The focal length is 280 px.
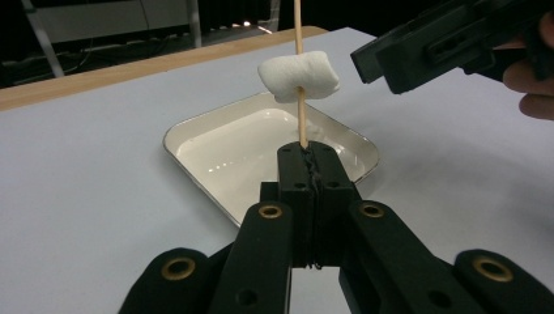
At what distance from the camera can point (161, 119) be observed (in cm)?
29.6

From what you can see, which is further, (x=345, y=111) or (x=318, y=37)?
(x=318, y=37)

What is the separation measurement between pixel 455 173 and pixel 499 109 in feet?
0.593

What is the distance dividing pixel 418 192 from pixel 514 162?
0.426 ft

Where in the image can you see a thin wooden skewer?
(301, 118)

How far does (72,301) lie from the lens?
0.518 feet

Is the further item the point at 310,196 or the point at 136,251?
the point at 136,251

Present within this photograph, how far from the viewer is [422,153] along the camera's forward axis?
0.286m

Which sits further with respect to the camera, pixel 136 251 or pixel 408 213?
pixel 408 213

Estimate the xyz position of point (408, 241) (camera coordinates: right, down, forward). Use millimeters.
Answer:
(29, 18, 62)

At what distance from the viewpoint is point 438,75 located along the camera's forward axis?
0.138 m

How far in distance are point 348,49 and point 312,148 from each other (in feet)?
1.444

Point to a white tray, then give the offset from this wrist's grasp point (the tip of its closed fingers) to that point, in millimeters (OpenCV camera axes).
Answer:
[196,140], offset (-86, -23, 157)

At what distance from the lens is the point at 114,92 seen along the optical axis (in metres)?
0.329

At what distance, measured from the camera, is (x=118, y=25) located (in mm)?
1457

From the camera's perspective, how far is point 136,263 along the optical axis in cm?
17.7

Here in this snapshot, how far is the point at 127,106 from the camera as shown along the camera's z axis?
308 millimetres

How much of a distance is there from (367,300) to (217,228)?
0.496ft

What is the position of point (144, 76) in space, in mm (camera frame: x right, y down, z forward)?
(-170, -104, 362)
